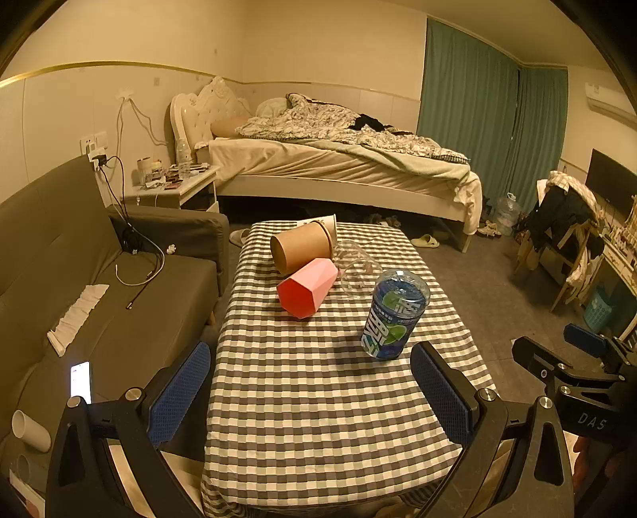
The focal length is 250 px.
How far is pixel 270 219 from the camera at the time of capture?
1745 millimetres

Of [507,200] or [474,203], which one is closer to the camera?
[474,203]

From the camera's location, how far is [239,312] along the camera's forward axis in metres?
0.36

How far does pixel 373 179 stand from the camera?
1.39m

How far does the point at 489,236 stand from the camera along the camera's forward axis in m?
1.96

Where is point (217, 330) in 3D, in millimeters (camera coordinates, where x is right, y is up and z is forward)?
(-375, -235, 932)

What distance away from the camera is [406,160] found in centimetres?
129.8

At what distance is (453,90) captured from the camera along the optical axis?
2014mm

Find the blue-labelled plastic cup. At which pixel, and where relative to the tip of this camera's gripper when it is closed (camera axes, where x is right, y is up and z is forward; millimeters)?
(394, 315), offset (98, -14, 135)

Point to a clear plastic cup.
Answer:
[356,267]

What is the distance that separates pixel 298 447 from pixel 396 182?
4.922 feet

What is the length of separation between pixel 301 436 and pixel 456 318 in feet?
1.07

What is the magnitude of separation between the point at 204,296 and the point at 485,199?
3.57 m

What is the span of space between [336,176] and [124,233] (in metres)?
1.18

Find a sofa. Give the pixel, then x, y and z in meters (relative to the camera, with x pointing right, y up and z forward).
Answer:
[153, 318], at (-0.436, -0.129, 0.577)

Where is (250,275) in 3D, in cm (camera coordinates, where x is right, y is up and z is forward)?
(-10.6, -0.5, 43.2)

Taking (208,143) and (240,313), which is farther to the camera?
(208,143)

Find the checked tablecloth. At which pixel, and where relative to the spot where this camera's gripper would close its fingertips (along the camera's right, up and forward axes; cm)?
(318, 399), offset (1.2, -11.4, 13.3)

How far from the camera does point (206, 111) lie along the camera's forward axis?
139.6 centimetres

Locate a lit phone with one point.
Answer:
(81, 382)

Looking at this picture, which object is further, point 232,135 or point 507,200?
point 507,200

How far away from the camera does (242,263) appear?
462mm
